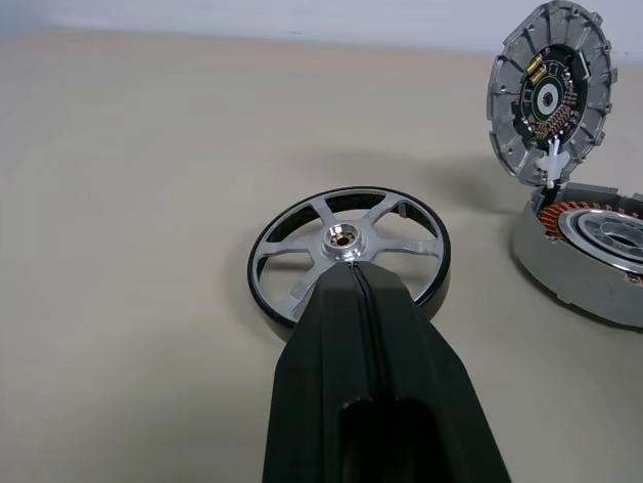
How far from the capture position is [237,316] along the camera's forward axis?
166 mm

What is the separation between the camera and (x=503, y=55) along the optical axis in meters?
0.19

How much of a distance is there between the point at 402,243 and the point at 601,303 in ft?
0.29

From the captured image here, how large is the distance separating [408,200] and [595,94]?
5.47 inches

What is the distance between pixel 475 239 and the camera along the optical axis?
21.7 cm

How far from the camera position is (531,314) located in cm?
17.4

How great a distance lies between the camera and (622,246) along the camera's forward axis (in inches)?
7.21

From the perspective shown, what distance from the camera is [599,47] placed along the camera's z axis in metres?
0.21

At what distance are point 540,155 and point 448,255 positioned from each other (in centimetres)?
10.5

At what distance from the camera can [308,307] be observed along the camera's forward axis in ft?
0.26

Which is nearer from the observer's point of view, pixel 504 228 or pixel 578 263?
pixel 578 263

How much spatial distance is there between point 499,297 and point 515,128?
0.09 m

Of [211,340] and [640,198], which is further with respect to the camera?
[640,198]

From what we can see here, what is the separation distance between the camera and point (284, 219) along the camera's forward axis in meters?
0.19

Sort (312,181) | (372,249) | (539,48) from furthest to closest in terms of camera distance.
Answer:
(312,181) → (539,48) → (372,249)

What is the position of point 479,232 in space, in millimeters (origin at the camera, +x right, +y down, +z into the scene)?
(88, -5, 223)

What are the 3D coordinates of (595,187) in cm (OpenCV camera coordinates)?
(15.5, -3.0, 22.5)
